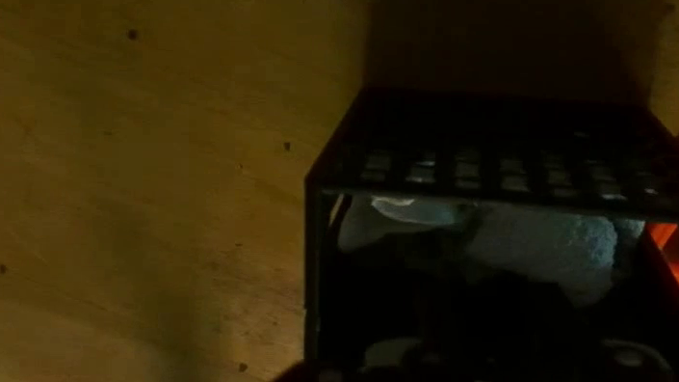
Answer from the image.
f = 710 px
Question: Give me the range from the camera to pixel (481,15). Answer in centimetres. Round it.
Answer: Looks like 32 cm.

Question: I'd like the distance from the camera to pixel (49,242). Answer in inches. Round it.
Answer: Depth: 16 in.

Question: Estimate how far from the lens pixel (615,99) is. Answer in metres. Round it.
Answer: That's 0.33 m.

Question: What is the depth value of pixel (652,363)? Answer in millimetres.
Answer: The camera is 125 mm from pixel (652,363).

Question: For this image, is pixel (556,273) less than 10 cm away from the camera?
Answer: Nope

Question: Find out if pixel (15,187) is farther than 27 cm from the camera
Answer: Yep

